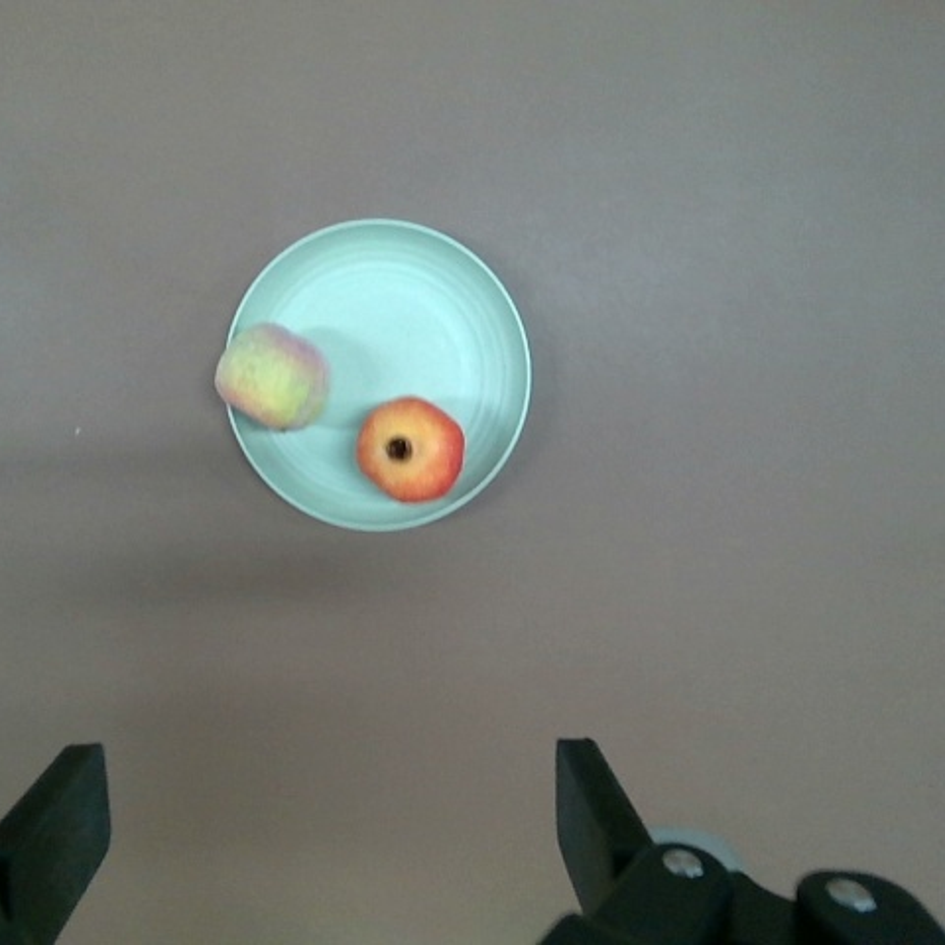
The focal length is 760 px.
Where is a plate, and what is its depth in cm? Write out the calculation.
Location: (406, 314)
Endpoints: (379, 219), (379, 530)
Apparent span = 530 - 219 = 311 px
Real span ≈ 22.5 cm
Depth = focal length · real span / apparent span = 760 · 22.5 / 311 = 55.0 cm
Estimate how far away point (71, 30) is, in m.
0.552
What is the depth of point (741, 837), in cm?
61.1
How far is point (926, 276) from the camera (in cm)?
53.6
